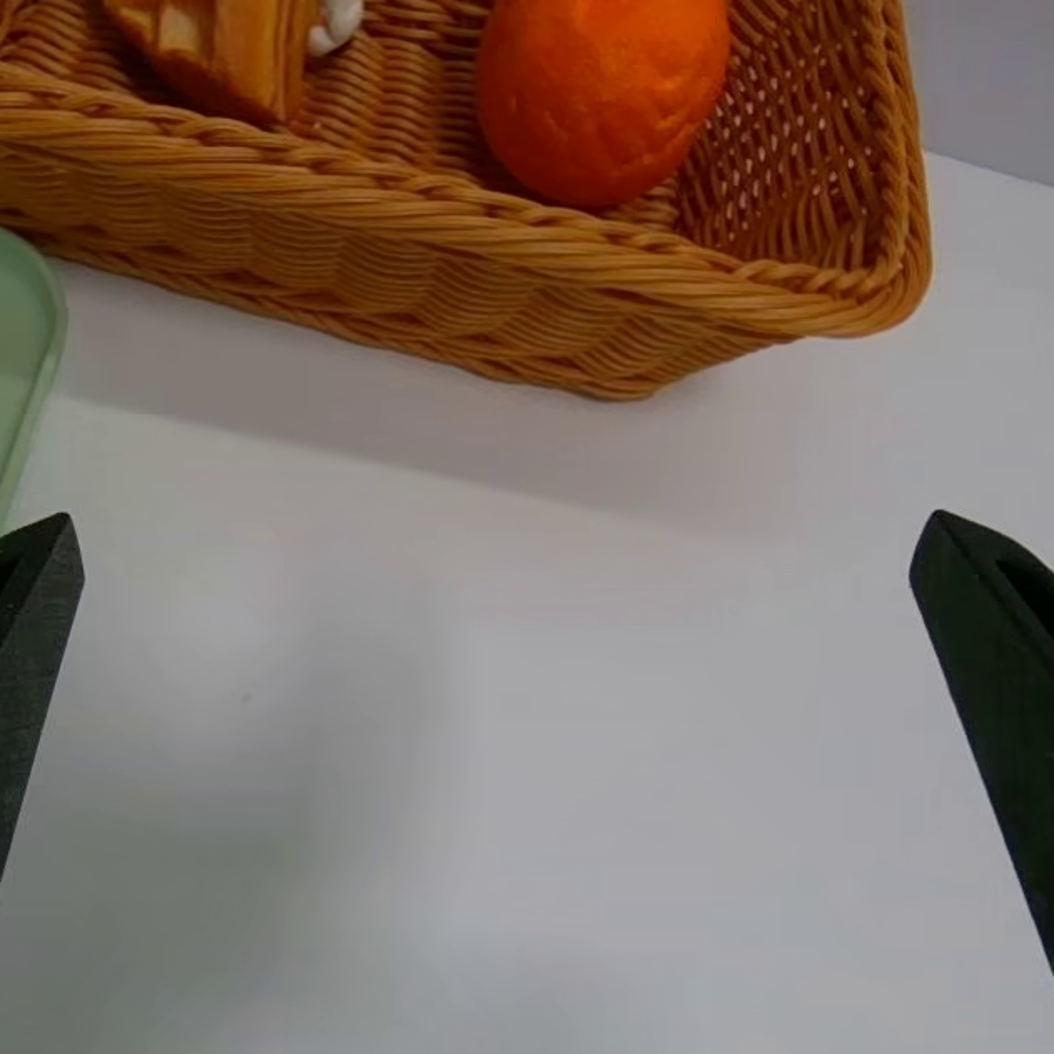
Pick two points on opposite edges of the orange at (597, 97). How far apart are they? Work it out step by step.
Actual size ≈ 7.0 cm
Edge pixels: (476, 97), (717, 97)
Size in the image = 717 - 476 = 241 px
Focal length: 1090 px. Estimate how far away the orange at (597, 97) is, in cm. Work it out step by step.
Depth = focal length × actual size / size in the image = 1090 × 7.0 / 241 = 31.7 cm
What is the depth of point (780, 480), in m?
0.34
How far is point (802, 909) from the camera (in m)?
0.28
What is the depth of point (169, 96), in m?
0.34
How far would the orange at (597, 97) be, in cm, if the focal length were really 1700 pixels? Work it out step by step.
Depth = focal length × actual size / size in the image = 1700 × 7.0 / 241 = 49.4 cm
